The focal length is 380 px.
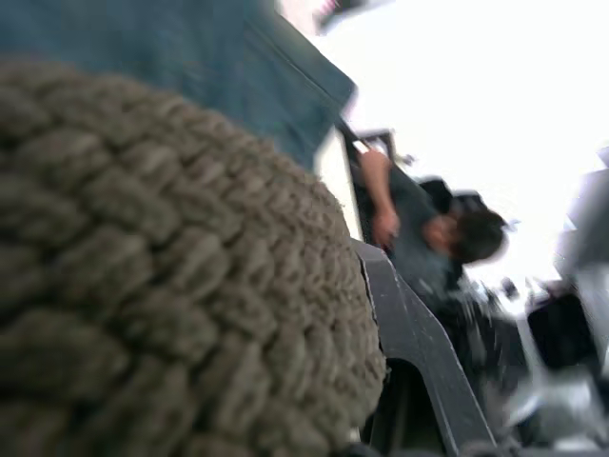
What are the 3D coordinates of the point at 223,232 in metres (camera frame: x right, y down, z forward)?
(-0.011, 0.001, 0.050)

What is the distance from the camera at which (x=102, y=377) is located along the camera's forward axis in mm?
38

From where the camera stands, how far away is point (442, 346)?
0.217 ft

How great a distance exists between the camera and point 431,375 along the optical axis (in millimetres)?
61

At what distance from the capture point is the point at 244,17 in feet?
1.00

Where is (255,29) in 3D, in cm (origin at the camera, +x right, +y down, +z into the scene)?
(-4.1, -16.9, 32.3)

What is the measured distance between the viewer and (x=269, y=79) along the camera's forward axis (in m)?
0.34

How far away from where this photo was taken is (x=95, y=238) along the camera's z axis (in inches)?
1.61

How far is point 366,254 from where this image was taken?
0.08m

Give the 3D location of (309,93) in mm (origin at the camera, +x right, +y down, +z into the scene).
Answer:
(7, -143, 406)

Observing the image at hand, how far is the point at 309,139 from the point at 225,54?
15.3 centimetres

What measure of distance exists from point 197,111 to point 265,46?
1.021 ft

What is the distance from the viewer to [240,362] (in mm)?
45

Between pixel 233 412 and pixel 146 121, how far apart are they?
40 mm

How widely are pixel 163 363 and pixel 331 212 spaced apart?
3.8 cm

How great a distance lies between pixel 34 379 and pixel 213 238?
24 millimetres

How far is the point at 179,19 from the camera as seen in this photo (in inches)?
8.65
